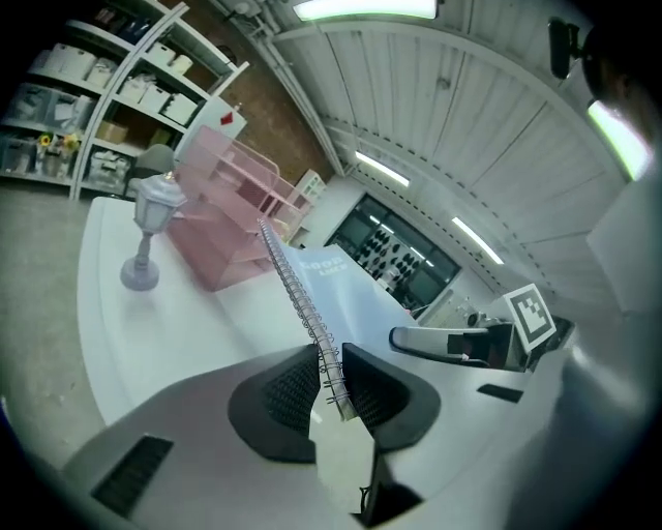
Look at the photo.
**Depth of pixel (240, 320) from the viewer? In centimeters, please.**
29.6 centimeters

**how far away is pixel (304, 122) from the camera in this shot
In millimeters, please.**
2510 millimeters

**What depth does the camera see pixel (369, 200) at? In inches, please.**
172.7 inches

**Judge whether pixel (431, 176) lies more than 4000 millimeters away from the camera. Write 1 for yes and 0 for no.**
0

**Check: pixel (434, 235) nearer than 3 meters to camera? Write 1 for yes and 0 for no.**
0

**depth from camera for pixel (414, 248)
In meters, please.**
4.075 meters

